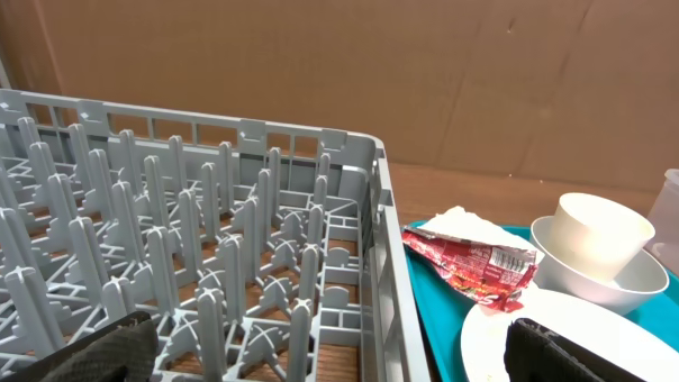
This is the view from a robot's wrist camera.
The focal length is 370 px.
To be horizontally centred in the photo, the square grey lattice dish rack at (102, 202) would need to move right.
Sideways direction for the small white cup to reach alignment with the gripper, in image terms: left.
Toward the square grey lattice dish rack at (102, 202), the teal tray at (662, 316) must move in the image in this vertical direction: up.
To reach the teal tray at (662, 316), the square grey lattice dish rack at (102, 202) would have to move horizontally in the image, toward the right.
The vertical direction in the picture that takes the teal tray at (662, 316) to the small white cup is up.
